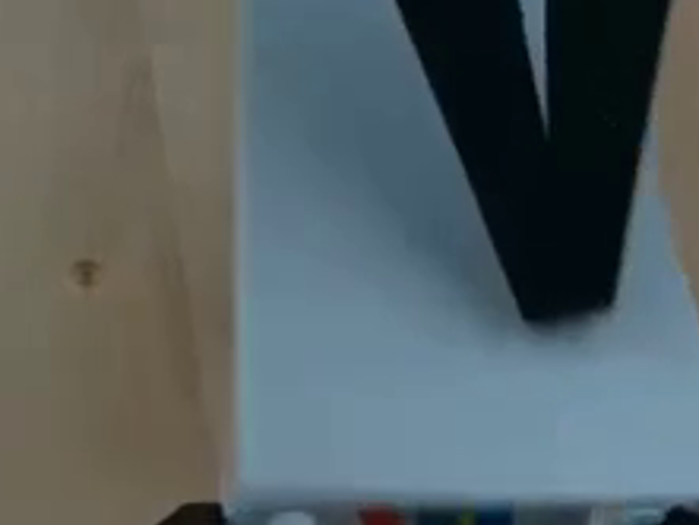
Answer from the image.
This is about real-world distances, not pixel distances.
The distance from the point at <260, 257> to the point at <121, 197> is 69mm.
Out of the point at <121, 197> and the point at <349, 150>, closest to the camera is the point at <349, 150>.
Relative to the camera, the point at <260, 257> sits at a depth of 118mm.
The depth at the point at <248, 513> is 99mm.
The range from the camera to the point at <476, 444> is 104mm.
The distance from the point at <476, 444> to the point at <349, 150> is 44mm.
By my estimate, the point at <697, 39> is 226mm from the camera.
